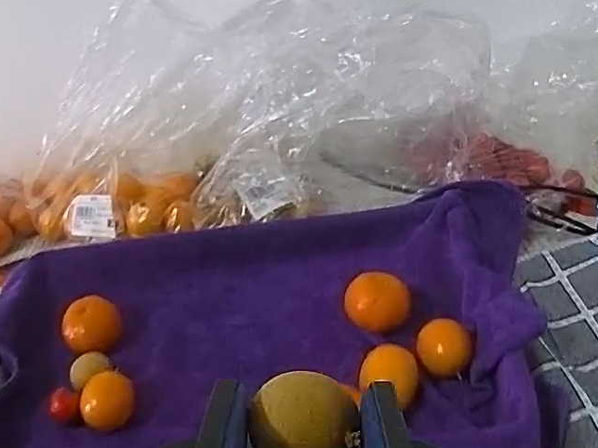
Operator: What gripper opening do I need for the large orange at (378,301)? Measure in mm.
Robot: Maybe 41 millimeters.
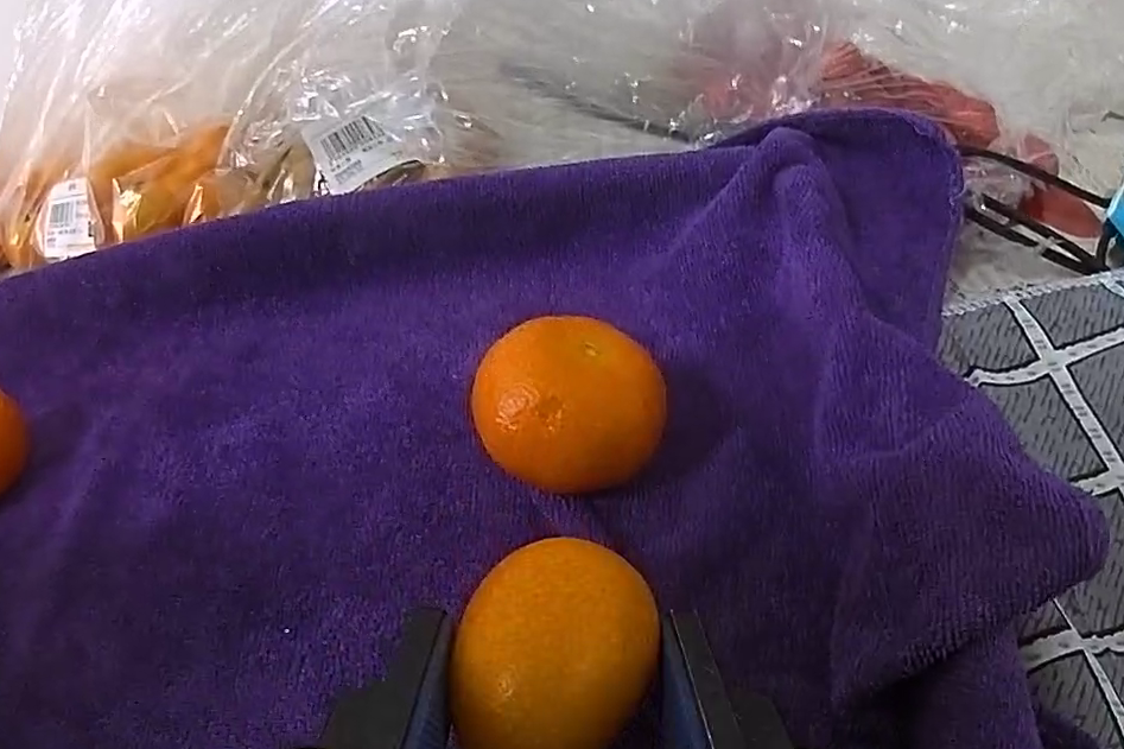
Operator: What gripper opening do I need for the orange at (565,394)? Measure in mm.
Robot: Maybe 40 millimeters.
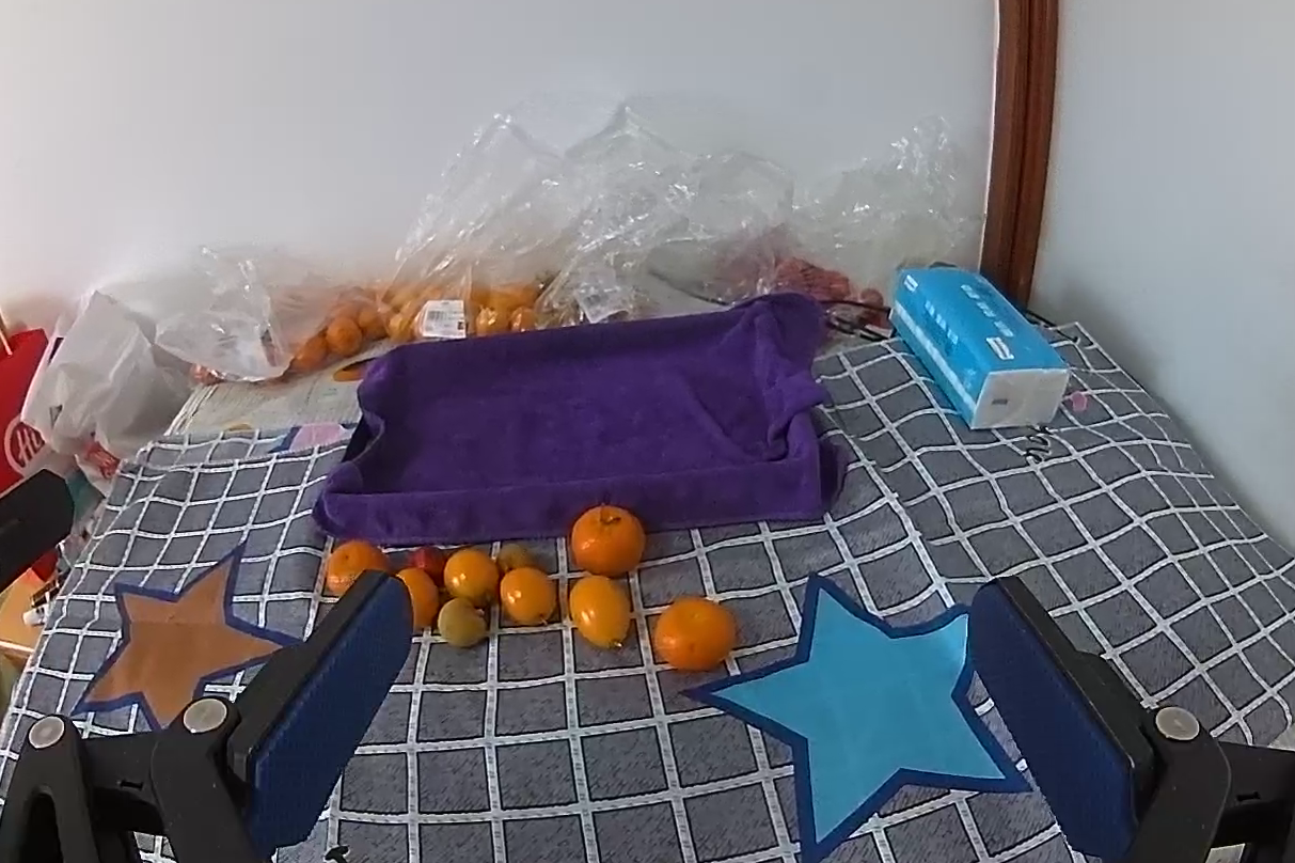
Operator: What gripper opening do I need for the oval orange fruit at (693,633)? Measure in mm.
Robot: Maybe 42 millimeters.
